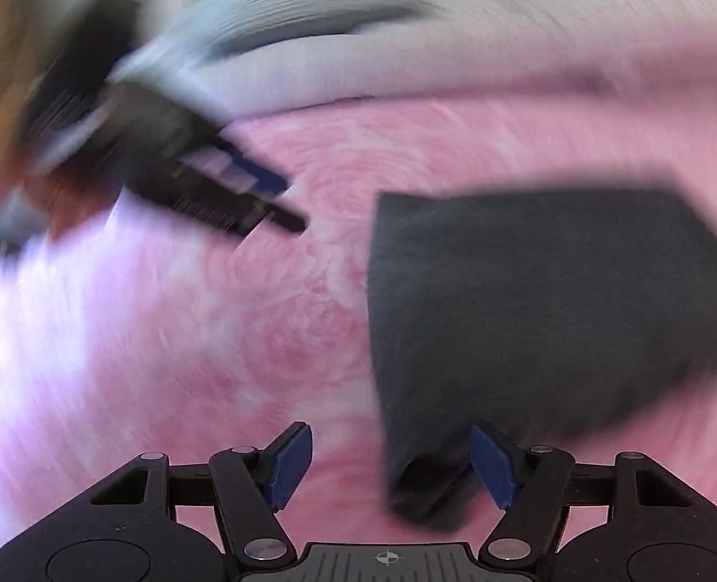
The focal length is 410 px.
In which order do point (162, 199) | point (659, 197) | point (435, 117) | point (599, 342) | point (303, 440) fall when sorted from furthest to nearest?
point (435, 117)
point (659, 197)
point (599, 342)
point (162, 199)
point (303, 440)

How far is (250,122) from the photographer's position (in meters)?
0.513

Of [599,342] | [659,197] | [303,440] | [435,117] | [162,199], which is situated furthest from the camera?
[435,117]

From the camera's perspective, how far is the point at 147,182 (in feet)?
0.509

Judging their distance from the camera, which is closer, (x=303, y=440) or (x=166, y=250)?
(x=303, y=440)

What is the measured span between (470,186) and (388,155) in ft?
0.316

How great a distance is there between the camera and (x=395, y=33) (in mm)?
479

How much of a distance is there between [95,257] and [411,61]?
0.450 m

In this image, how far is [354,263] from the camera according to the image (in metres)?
0.299

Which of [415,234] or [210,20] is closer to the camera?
[415,234]

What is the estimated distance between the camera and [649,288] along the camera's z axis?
23.4 centimetres

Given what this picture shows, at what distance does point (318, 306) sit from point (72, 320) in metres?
0.227

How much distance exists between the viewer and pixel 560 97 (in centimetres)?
49.9

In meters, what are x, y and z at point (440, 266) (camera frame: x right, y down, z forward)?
(0.053, -0.017, 0.267)

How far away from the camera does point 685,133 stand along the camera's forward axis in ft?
1.424

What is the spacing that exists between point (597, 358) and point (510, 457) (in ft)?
0.503

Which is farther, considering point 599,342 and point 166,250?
point 166,250

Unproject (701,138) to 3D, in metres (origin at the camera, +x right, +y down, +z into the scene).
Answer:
(0.498, -0.247, 0.428)

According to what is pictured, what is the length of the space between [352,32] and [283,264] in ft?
1.251

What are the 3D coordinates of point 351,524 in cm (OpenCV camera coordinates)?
(-0.5, 11.1, 17.6)

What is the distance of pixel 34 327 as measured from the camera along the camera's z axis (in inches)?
12.10

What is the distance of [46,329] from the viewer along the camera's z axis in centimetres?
30.1

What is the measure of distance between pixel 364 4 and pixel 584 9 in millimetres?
323
